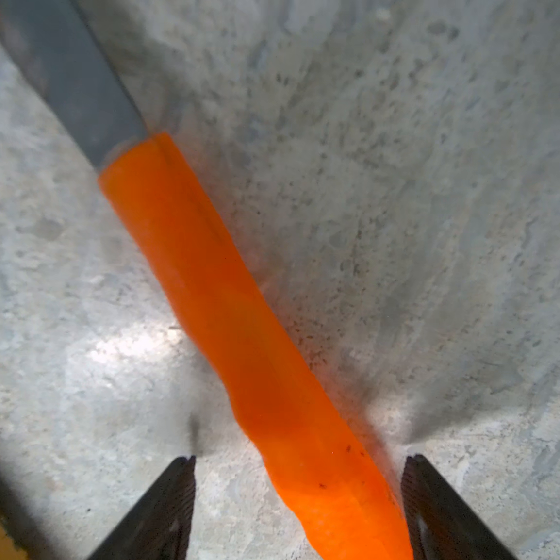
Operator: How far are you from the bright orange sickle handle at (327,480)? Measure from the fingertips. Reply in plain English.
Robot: The Euclidean distance from the gripper fingertips to the bright orange sickle handle at (327,480) is 17 mm.
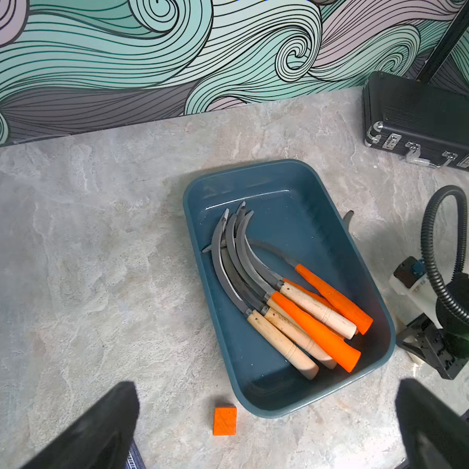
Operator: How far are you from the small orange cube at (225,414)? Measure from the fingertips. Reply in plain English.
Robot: The Euclidean distance from the gripper fingertips to the small orange cube at (225,414) is 303 mm.
